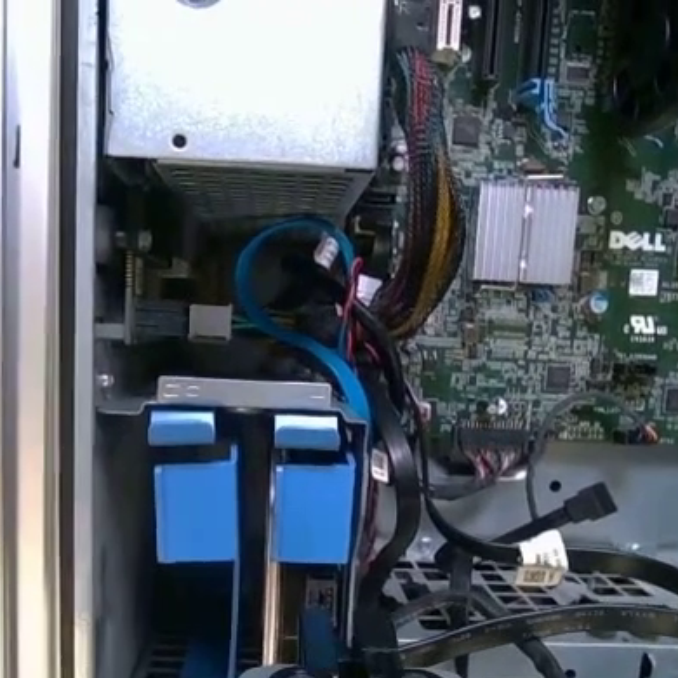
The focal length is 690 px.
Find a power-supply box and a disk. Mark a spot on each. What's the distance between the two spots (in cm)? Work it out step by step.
Power-supply box: at (244, 79), depth ≈ 15.4 cm
Disk: at (313, 496), depth ≈ 17.8 cm
Difference in the image plane ≈ 9.8 cm
Depth difference = 17.8 - 15.4 = 2.4 cm
Distance = √(difference in the image plane² + depth difference²) = √(9.8² + 2.4²) = 10.1 cm
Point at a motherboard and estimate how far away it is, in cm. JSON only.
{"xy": [633, 296], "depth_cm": 30.8}
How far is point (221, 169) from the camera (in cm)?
16.1
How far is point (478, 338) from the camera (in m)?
0.308
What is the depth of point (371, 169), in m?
0.158
